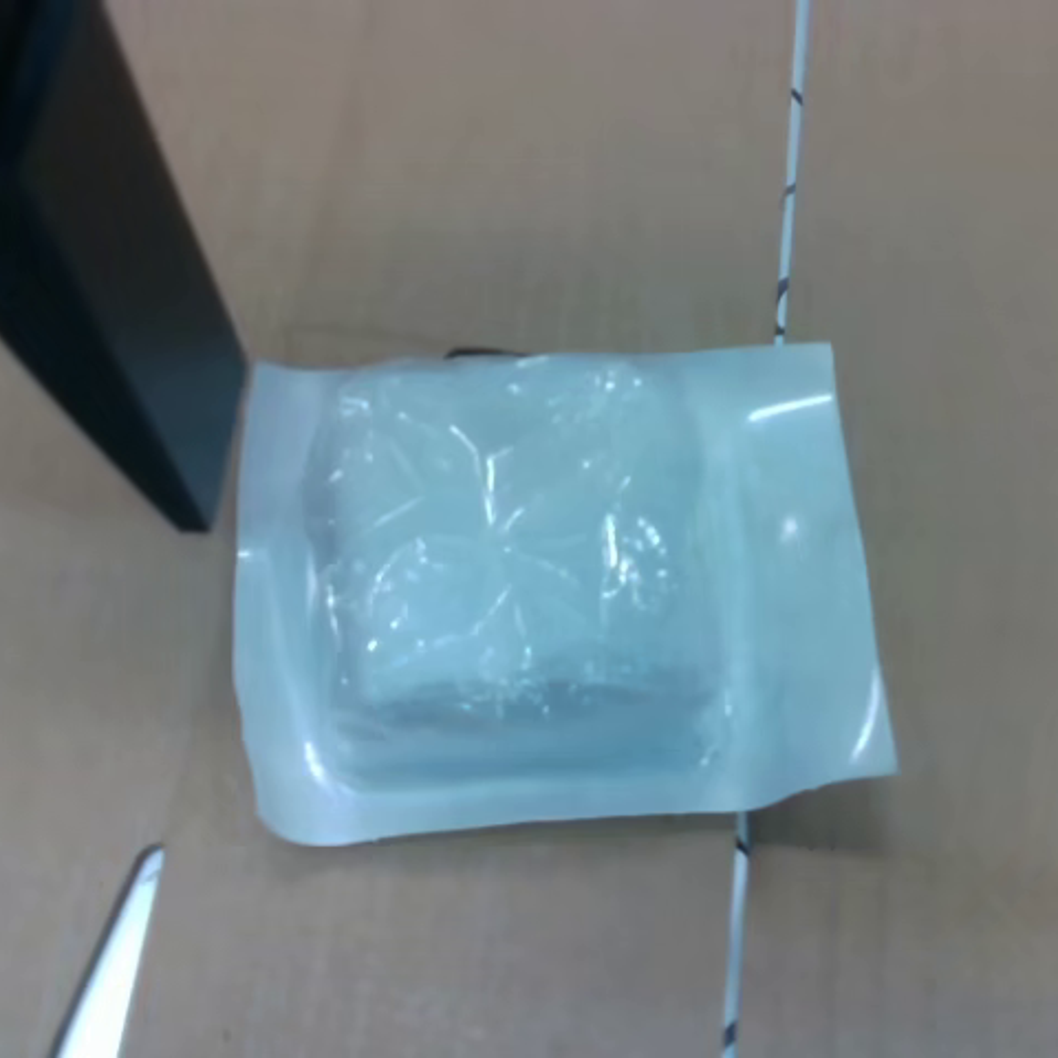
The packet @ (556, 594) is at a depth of 171 mm.
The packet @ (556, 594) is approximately 86 mm in width.
